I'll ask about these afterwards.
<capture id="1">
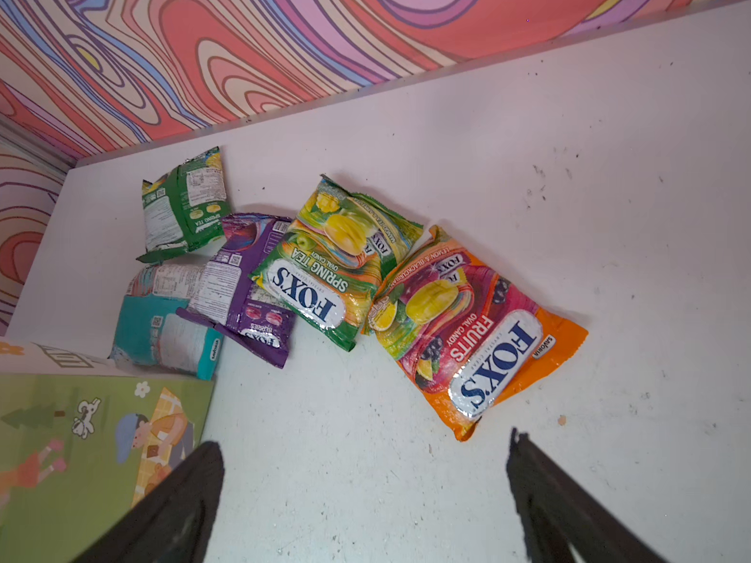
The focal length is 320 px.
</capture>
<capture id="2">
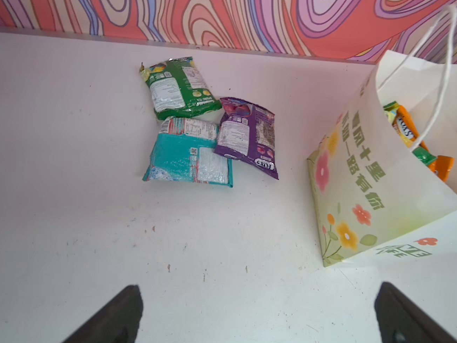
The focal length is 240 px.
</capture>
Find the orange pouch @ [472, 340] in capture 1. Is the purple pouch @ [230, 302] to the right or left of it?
left
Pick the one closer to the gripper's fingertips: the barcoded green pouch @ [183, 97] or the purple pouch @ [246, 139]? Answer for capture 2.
purple pouch
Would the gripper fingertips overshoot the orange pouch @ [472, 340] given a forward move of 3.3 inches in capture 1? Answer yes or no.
No
